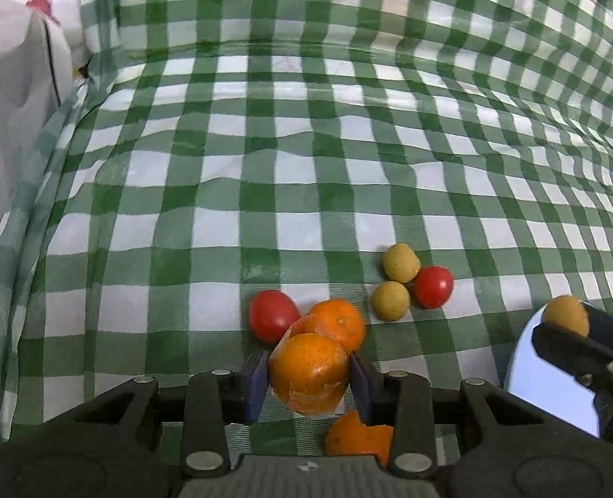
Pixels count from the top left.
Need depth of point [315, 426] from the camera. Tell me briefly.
The camera sees point [315, 426] at a depth of 191 mm.

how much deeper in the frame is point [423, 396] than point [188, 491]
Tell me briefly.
Along the optical axis, point [423, 396] is offset behind point [188, 491] by 36 mm.

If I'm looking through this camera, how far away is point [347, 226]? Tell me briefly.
Seen from the camera, point [347, 226] lies at a depth of 270 mm.

